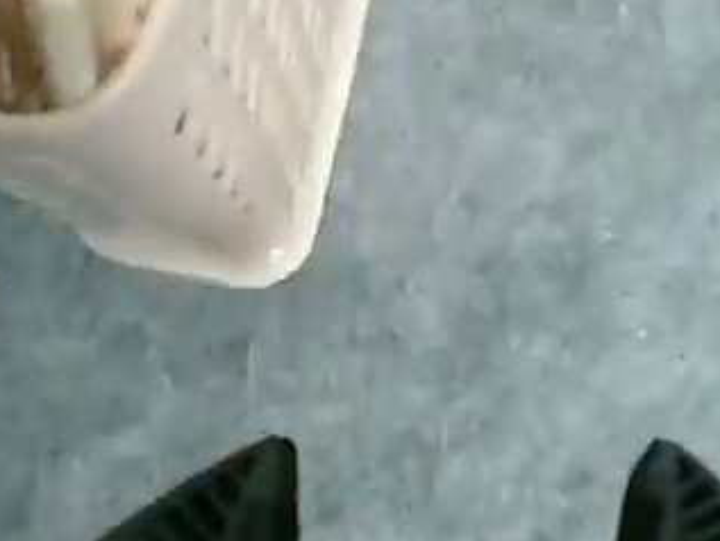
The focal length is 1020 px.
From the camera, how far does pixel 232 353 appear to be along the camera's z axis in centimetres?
29.0

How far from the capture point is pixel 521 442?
0.913 feet

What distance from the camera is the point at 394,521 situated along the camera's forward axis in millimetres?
278

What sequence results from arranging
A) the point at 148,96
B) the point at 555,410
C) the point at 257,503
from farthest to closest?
1. the point at 555,410
2. the point at 148,96
3. the point at 257,503

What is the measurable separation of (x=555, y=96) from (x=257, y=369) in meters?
0.115

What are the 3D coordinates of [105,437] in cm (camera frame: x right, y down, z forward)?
(-7.2, 4.7, 29.0)

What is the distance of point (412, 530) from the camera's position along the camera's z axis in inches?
10.92

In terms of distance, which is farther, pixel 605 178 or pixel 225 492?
pixel 605 178

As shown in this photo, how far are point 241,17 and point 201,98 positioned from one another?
0.022 meters

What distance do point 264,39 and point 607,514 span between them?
0.152 meters

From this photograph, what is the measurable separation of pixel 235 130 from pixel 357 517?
115 mm

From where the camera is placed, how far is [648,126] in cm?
28.9

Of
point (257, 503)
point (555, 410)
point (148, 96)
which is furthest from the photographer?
point (555, 410)

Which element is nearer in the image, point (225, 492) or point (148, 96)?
point (225, 492)

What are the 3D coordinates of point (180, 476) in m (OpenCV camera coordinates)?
(-0.050, 0.057, 0.286)

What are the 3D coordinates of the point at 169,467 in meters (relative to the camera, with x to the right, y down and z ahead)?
(-0.053, 0.055, 0.287)

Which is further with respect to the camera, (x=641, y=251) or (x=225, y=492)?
(x=641, y=251)

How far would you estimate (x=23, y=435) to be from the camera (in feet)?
0.960

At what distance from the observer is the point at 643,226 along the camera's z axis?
28.4 cm

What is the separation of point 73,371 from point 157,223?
6.9 cm

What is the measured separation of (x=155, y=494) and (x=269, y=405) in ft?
0.131

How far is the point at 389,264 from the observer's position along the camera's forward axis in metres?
0.290

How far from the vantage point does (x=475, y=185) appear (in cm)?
29.1
